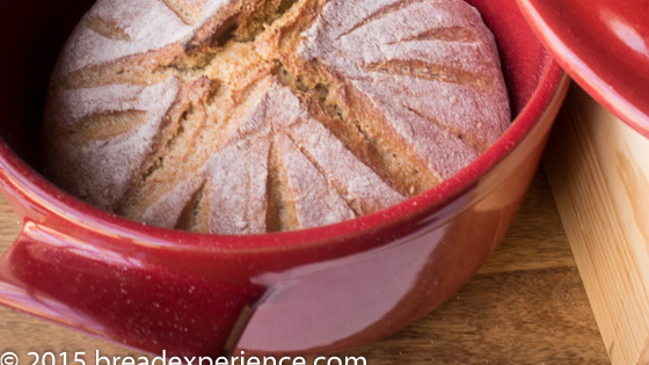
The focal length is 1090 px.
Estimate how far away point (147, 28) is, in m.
0.526
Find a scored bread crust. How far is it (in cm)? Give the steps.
Position in the image: (269, 87)
Opposite edges: (46, 111), (498, 66)
Size in the image = √((498 - 46)² + (111 - 66)²) = 454 px
True size ≈ 21.0 cm
Distance = focal length × true size / size in the image = 1090 × 21.0 / 454 = 50.4 cm
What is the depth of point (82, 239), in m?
0.410
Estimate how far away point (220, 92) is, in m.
0.494
